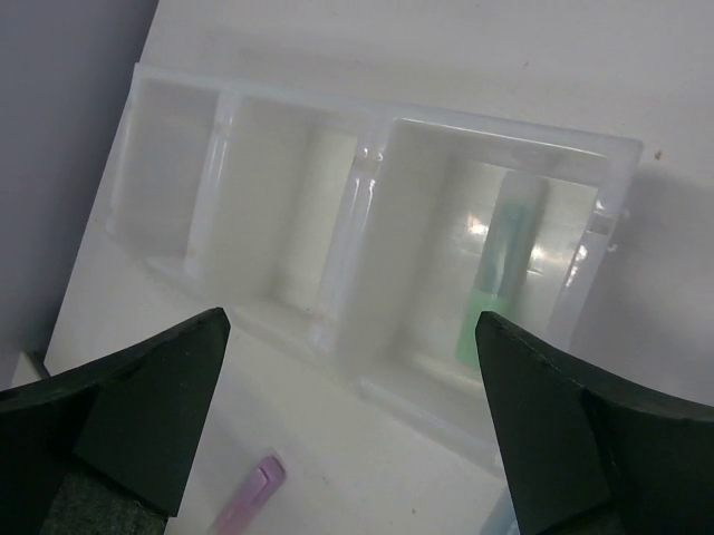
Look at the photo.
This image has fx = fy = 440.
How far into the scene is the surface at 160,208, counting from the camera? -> About 15.3 inches.
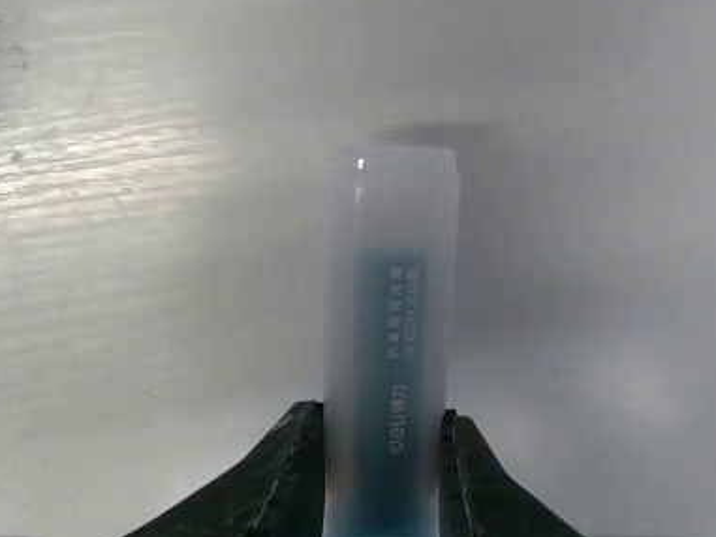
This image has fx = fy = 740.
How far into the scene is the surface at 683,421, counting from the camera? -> About 7.5 inches.
